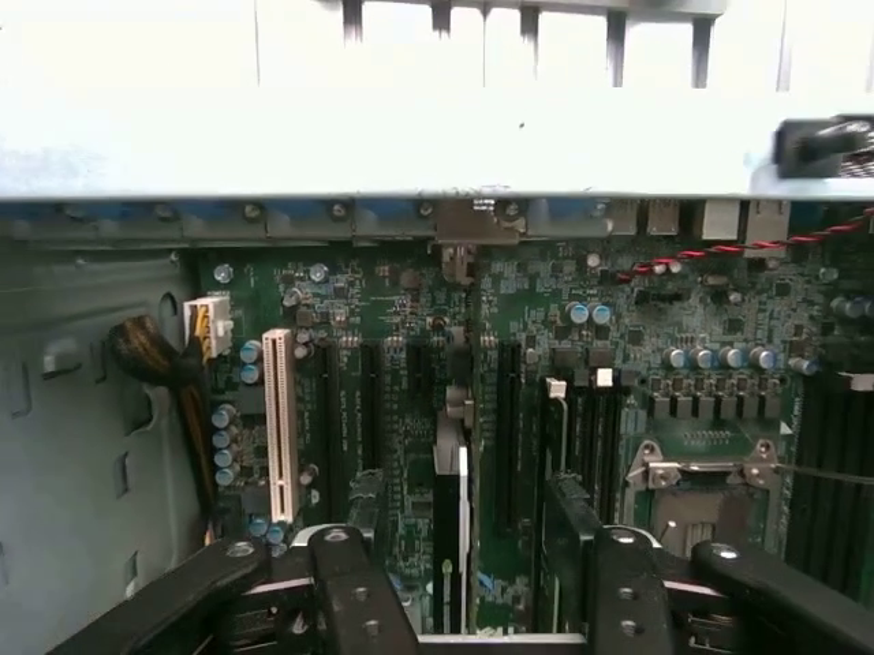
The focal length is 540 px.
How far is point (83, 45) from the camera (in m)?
0.234
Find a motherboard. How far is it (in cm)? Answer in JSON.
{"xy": [638, 362], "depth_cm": 24.5}
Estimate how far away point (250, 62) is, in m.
0.238
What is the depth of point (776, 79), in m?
0.246
